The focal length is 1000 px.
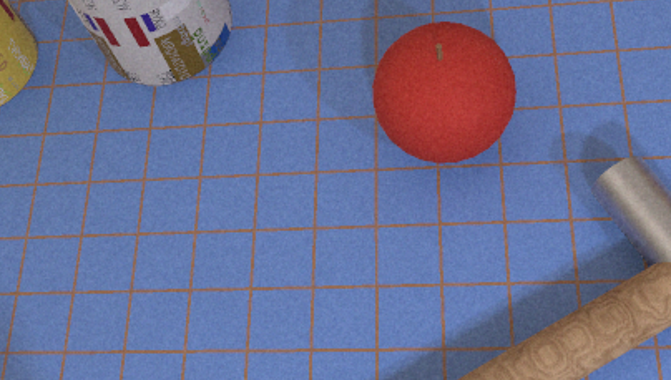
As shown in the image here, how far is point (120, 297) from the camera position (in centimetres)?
48.1

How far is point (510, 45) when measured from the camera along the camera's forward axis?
508mm

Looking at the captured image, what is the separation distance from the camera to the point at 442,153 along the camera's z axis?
45.2 centimetres

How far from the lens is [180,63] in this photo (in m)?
0.509

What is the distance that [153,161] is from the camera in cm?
51.0

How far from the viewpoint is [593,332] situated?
417mm

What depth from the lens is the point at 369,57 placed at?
0.517m

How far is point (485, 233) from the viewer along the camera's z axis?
0.469 m
